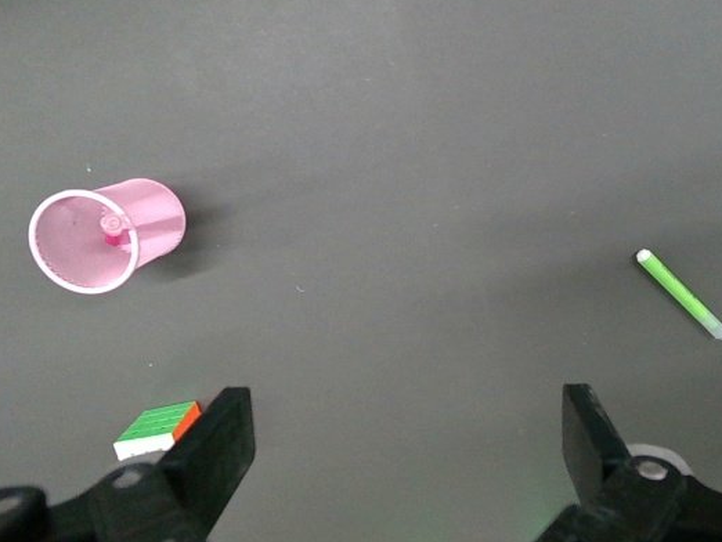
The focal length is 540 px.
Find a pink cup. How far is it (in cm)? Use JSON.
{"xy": [93, 238], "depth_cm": 50.4}
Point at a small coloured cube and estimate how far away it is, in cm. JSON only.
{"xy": [159, 426], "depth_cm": 54.1}
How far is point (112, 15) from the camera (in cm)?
49.7
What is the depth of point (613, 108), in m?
0.518
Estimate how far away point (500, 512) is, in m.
0.619
